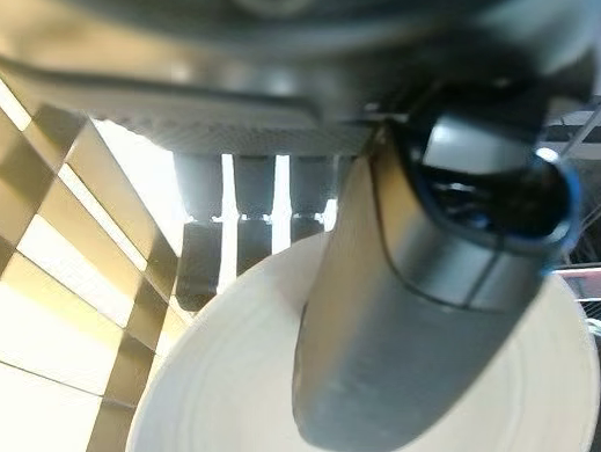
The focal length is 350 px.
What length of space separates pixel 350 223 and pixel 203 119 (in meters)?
0.033

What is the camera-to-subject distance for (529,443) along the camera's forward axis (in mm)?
143

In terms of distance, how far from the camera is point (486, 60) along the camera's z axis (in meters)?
0.051

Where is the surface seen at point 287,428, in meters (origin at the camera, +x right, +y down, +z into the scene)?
(-0.005, 0.076, 0.127)

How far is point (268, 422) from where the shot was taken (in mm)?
124

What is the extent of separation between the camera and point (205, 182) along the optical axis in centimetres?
11.1

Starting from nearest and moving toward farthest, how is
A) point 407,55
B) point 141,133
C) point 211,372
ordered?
1. point 407,55
2. point 141,133
3. point 211,372

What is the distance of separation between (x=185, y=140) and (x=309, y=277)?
0.050 metres

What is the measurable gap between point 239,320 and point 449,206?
0.070m

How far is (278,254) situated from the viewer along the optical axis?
98 millimetres

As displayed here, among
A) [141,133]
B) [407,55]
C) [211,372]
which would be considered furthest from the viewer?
[211,372]

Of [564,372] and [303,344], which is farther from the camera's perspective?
[564,372]

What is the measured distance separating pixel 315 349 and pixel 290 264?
0.091ft

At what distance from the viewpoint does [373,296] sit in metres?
0.060

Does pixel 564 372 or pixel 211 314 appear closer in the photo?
pixel 211 314

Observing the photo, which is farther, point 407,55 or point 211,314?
point 211,314

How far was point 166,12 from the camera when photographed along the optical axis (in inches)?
1.89

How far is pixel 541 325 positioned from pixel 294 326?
0.099 metres

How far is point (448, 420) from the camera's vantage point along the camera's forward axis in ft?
0.481

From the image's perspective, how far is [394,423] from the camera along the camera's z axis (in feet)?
0.245

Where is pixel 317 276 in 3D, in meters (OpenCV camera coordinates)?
(0.004, 0.012, 0.085)

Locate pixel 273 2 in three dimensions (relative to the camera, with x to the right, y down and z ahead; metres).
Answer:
(-0.003, -0.028, 0.047)

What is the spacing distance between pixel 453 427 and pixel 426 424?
9.1cm
